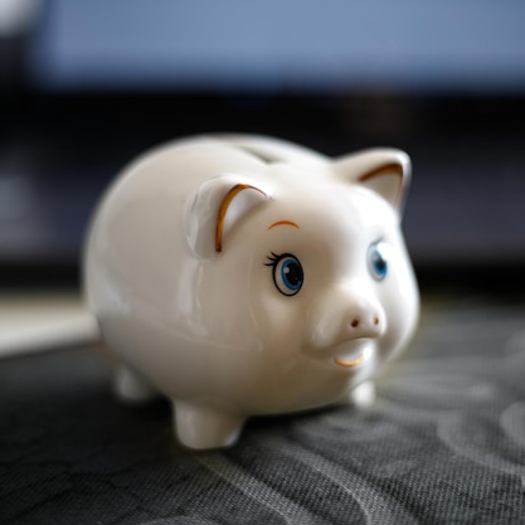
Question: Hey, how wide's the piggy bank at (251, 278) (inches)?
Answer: about 3.2 inches

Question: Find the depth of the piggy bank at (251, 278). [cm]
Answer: about 36.4 centimetres

